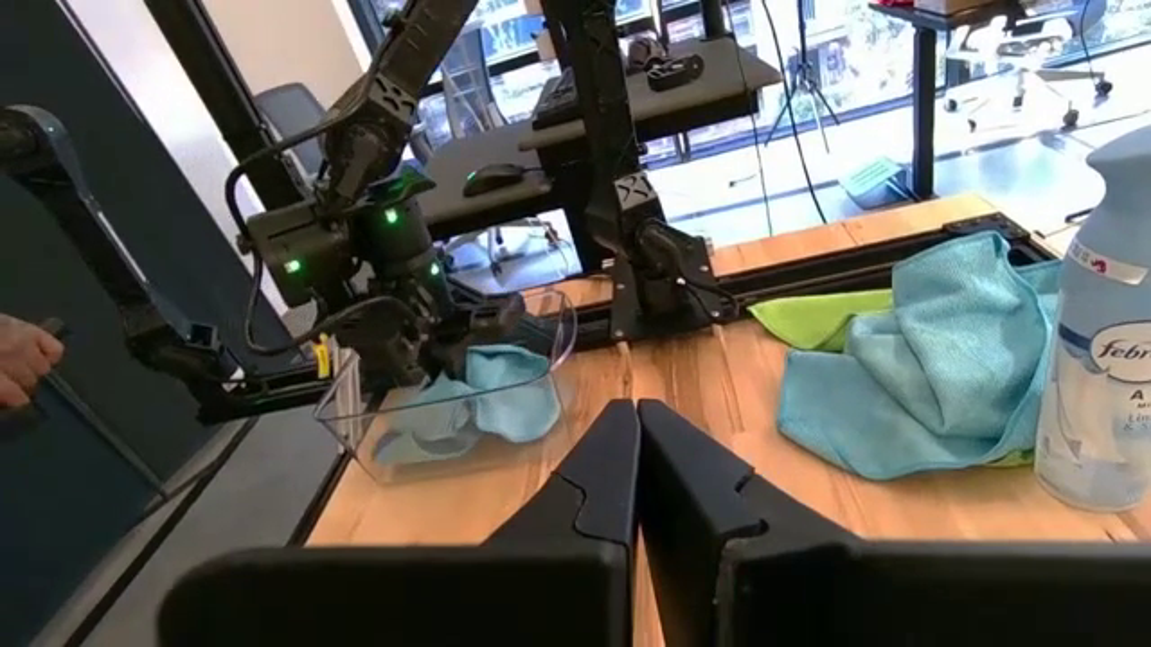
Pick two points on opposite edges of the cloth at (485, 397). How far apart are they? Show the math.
Real size ≈ 15.7 cm
Endpoints: (389, 418), (550, 384)
Size in pixels = √((550 − 389)² + (418 − 384)²) = 165 px
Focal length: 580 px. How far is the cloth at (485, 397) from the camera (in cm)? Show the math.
Depth = focal length × real size ÷ size in pixels = 580 × 15.7 ÷ 165 = 55.2 cm
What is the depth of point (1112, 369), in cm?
31.3
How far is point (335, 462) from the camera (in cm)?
64.1
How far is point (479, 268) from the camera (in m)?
3.240
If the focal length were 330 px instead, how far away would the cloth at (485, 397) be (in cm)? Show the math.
Depth = focal length × real size ÷ size in pixels = 330 × 15.7 ÷ 165 = 31.4 cm
